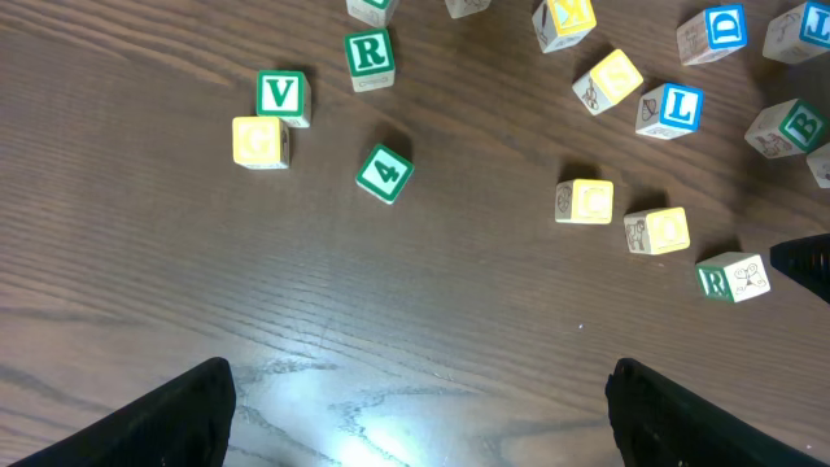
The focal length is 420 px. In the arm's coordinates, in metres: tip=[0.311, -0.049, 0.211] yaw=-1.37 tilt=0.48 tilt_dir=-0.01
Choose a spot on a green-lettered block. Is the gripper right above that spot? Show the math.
Green-lettered block: at (370, 57)
Spot straight below the gripper: (384, 282)
Offset right in the picture ~ -0.013 m
Offset up in the picture ~ 0.153 m
Picture right, in the arm's axes = (cos(yaw), sin(yaw)) = (cos(-1.37), sin(-1.37)) = (0.199, -0.980)
Picture up, in the arm's axes = (-sin(yaw), cos(yaw)) = (0.980, 0.199)
Move = offset right * picture right + offset up * picture up = -0.013 * (0.199, -0.980) + 0.153 * (0.980, 0.199) = (0.147, 0.043) m
Goal = tip + move = (0.311, -0.049) + (0.147, 0.043) = (0.458, -0.006) m
Length of the move = sqrt(0.147**2 + 0.043**2) = 0.153 m
Lined up (within 0.02 m)? 0.153 >= 0.02, so no
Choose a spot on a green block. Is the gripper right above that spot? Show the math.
Green block: at (387, 169)
Spot straight below the gripper: (384, 282)
Offset right in the picture ~ 0.000 m
Offset up in the picture ~ 0.079 m
Picture right, in the arm's axes = (cos(yaw), sin(yaw)) = (cos(-1.37), sin(-1.37)) = (0.199, -0.980)
Picture up, in the arm's axes = (-sin(yaw), cos(yaw)) = (0.980, 0.199)
Move = offset right * picture right + offset up * picture up = 0.000 * (0.199, -0.980) + 0.079 * (0.980, 0.199) = (0.077, 0.016) m
Goal = tip + move = (0.311, -0.049) + (0.077, 0.016) = (0.388, -0.033) m
Length of the move = sqrt(0.077**2 + 0.016**2) = 0.079 m
Lined up (within 0.02 m)? 0.079 >= 0.02, so no
